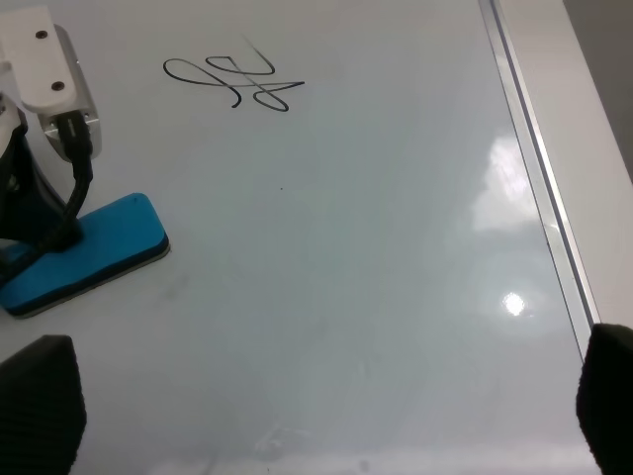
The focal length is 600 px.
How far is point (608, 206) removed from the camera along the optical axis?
0.44 metres

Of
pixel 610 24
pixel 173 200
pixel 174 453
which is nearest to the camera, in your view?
pixel 174 453

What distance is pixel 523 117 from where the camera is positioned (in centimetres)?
48.8

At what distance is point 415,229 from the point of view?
16.53 inches

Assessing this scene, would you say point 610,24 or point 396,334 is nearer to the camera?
point 396,334

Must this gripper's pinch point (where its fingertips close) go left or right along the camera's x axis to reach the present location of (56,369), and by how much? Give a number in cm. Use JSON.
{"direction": "left", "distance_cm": 4.9}

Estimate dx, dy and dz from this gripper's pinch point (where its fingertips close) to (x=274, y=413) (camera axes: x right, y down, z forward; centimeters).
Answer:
(-2.7, 6.9, 22.1)

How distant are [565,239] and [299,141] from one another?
0.677 ft

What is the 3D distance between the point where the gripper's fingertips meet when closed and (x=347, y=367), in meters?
0.24

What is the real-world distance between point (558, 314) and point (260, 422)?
0.20 metres

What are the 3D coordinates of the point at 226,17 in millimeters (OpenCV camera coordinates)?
(-85, -203, 557)

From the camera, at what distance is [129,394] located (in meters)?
0.35

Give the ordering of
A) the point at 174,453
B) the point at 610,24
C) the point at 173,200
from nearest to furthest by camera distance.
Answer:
the point at 174,453 < the point at 173,200 < the point at 610,24

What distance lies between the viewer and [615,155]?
47.1cm

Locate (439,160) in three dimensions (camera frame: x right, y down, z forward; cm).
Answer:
(9.2, -5.9, 45.8)

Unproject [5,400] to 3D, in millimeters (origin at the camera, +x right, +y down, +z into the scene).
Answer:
(-47, 25, 92)

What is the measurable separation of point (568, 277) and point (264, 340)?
0.666 feet

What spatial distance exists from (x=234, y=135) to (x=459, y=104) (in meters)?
0.18

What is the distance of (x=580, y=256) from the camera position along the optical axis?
0.41m

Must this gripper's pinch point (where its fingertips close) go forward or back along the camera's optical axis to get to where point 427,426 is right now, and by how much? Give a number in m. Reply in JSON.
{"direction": "forward", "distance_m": 0.217}

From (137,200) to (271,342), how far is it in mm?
138

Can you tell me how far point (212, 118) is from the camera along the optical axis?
480 mm

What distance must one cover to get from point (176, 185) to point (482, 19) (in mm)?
329

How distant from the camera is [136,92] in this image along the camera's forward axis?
1.626 ft

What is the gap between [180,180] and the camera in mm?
443

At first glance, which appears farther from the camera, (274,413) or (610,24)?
(610,24)

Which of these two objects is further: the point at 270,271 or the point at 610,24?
the point at 610,24
